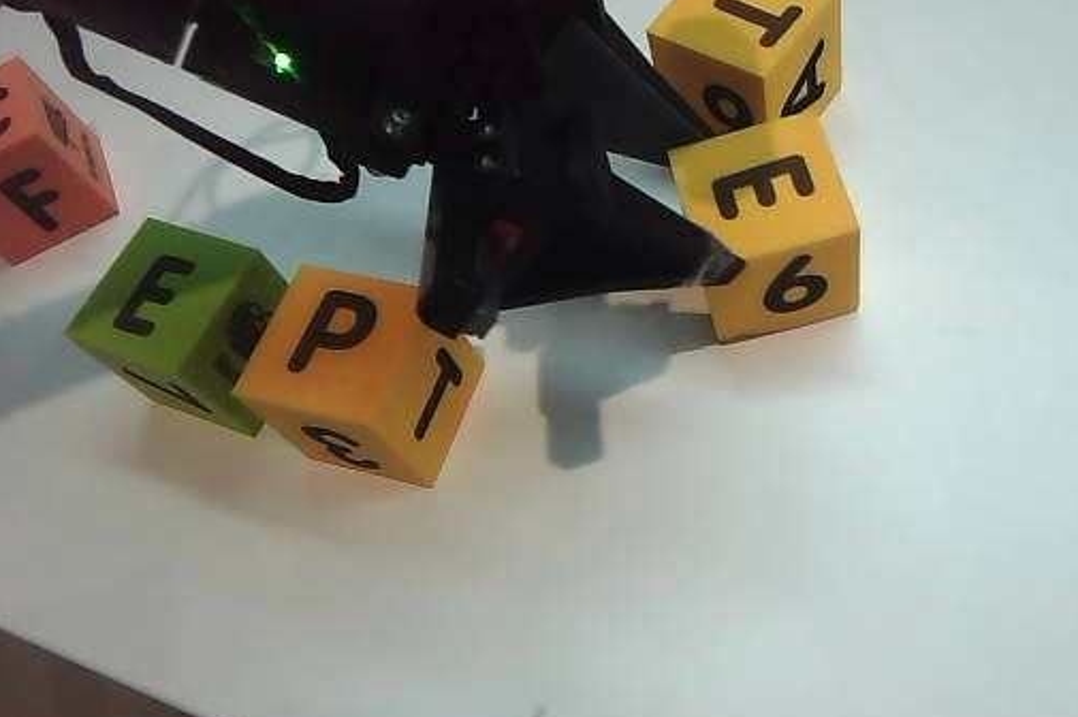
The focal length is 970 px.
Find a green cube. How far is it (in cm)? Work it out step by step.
Pixel: (176, 316)
Opposite edges: (156, 399), (213, 238)
Span in pixels = sqrt((213 - 156)**2 + (399 - 238)**2) = 171 px
Actual span ~ 6.2 cm
Depth = focal length * actual span / span in pixels = 970 * 6.2 / 171 = 35.2 cm
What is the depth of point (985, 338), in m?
0.323
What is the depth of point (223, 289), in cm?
32.3
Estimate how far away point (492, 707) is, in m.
0.295
